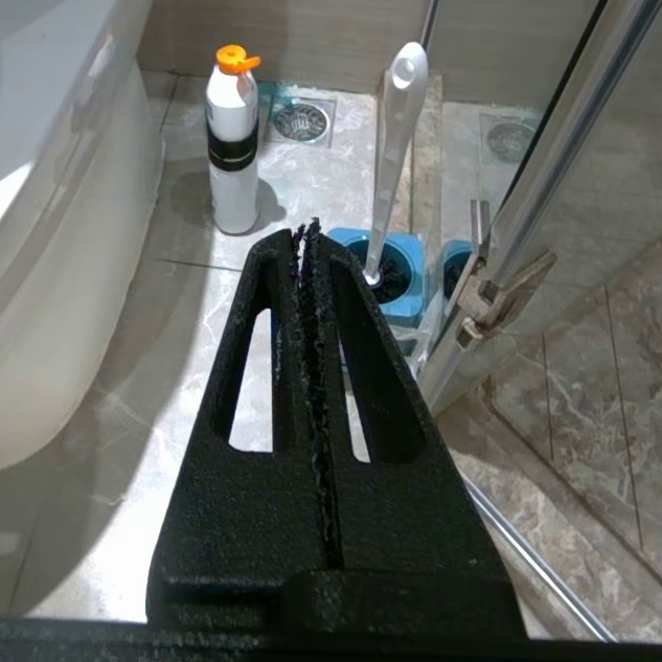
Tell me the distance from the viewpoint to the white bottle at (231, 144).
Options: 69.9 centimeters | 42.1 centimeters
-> 69.9 centimeters
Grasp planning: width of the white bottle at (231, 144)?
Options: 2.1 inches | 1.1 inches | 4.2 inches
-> 2.1 inches
